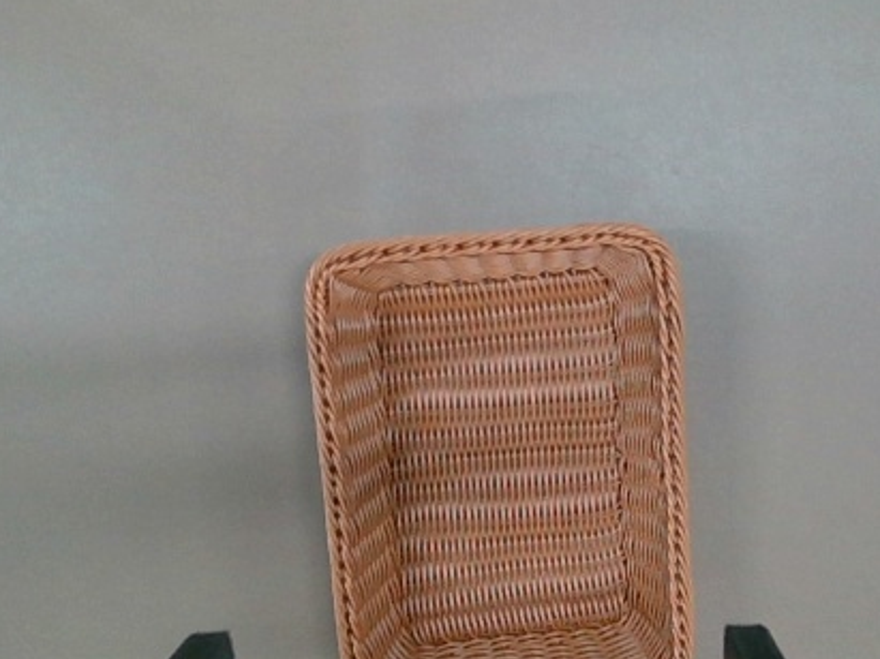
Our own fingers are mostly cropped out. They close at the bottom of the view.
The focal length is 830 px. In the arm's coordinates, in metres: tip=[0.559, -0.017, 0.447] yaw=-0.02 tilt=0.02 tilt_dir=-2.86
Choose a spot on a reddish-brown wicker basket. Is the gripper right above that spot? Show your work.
Reddish-brown wicker basket: pixel (499, 371)
Going straight down, the gripper lands at: (525, 350)
Offset right in the image ≈ -0.019 m
Offset up in the image ≈ -0.015 m
Image right, in the arm's axes = (cos(yaw), sin(yaw)) = (cos(-0.02), sin(-0.02)) = (1.000, -0.020)
Image up, in the arm's axes = (-sin(yaw), cos(yaw)) = (0.020, 1.000)
Move = offset right × image right + offset up × image up = -0.019 × (1.000, -0.020) + (-0.015) × (0.020, 1.000) = (-0.019, -0.015) m
New position = tip + move = (0.559, -0.017) + (-0.019, -0.015) = (0.540, -0.032) m
Distance to move = √((-0.019)² + (-0.015)²) = 0.024 m
Lined up (within 0.02 m)? 0.024 ≥ 0.02, so no
